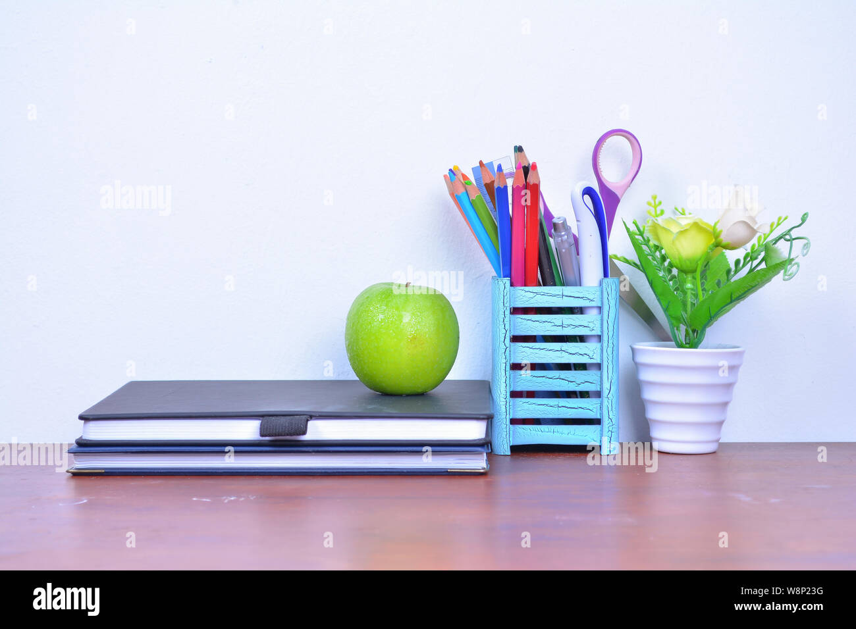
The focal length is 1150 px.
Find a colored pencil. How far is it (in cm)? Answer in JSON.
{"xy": [531, 227], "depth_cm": 74.9}
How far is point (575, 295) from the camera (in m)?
0.747
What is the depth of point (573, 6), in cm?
82.3
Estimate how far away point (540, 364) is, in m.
0.765
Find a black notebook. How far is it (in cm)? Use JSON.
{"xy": [286, 414], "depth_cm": 68.1}
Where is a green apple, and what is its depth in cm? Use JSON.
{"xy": [401, 338], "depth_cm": 73.1}
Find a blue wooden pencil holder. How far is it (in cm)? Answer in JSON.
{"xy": [546, 370], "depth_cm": 76.5}
